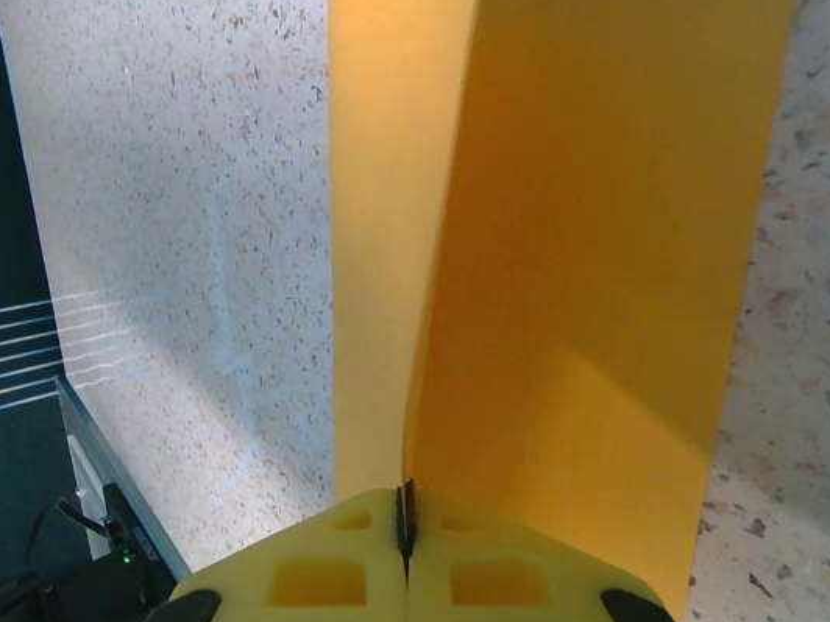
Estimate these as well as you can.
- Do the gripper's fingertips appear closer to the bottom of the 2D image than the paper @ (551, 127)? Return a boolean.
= True
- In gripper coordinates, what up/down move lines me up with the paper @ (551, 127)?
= 2.0 inches up
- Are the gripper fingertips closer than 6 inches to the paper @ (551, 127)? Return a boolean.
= True
